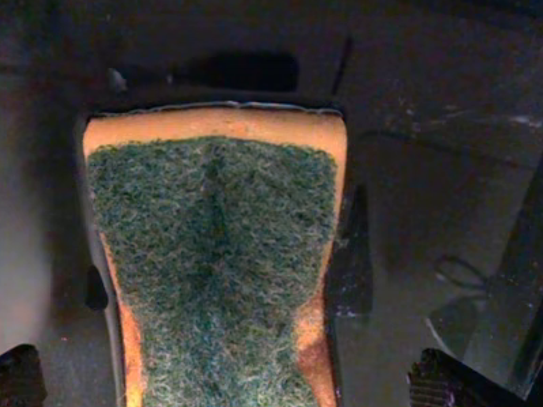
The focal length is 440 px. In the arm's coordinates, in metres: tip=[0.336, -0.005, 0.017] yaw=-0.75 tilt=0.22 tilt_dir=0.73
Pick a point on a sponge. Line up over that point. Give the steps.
Sponge: pixel (214, 297)
Going straight down, the gripper lands at: (223, 372)
Offset right in the image ≈ -0.001 m
Offset up in the image ≈ 0.018 m
Image right, in the arm's axes = (cos(yaw), sin(yaw)) = (cos(-0.75), sin(-0.75)) = (0.732, -0.682)
Image up, in the arm's axes = (-sin(yaw), cos(yaw)) = (0.682, 0.732)
Move = offset right × image right + offset up × image up = -0.001 × (0.732, -0.682) + 0.018 × (0.682, 0.732) = (0.012, 0.014) m
Goal = tip + move = (0.336, -0.005) + (0.012, 0.014) = (0.348, 0.009) m
Distance to move = √(0.012² + 0.014²) = 0.018 m
Already lined up (within 0.02 m)? 0.018 < 0.02, so yes
